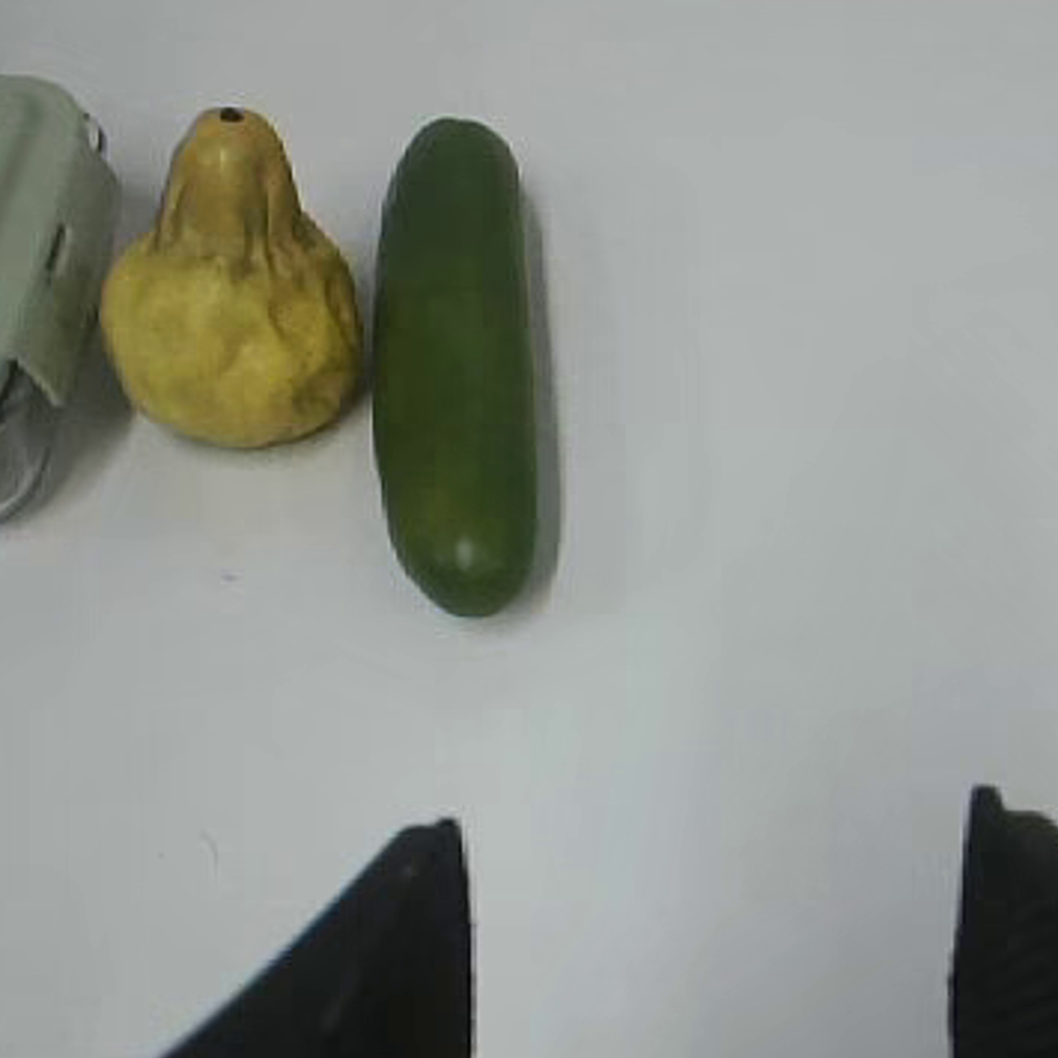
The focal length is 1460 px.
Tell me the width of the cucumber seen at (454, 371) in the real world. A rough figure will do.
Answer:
My estimate is 4cm.
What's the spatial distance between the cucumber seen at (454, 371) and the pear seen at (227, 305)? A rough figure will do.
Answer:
Approximately 6cm.
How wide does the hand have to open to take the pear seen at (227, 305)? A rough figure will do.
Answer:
Roughly 6cm.
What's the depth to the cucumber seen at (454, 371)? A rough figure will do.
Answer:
It's 39cm away.
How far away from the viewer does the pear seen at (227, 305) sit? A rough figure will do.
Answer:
Somewhere near 38cm.
